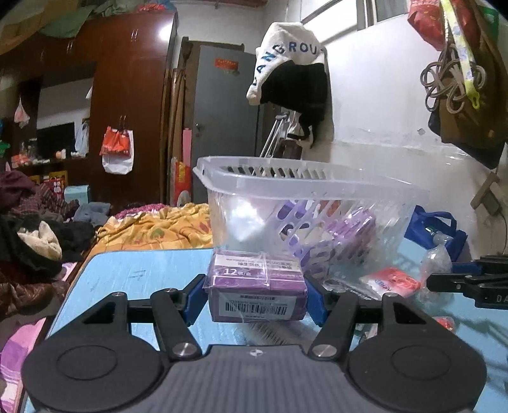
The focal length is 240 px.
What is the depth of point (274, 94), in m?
1.188
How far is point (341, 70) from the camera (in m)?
1.089
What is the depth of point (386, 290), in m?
0.211
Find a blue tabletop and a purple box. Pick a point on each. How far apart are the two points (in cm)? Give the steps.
Blue tabletop: at (139, 273), depth ≈ 25.9 cm
Purple box: at (258, 293), depth ≈ 12.5 cm
Difference across the image ≈ 14.2 cm
Depth difference = 25.9 - 12.5 = 13.4 cm
Straight-line distance = √(difference across the image² + depth difference²) = √(14.2² + 13.4²) = 19.5 cm
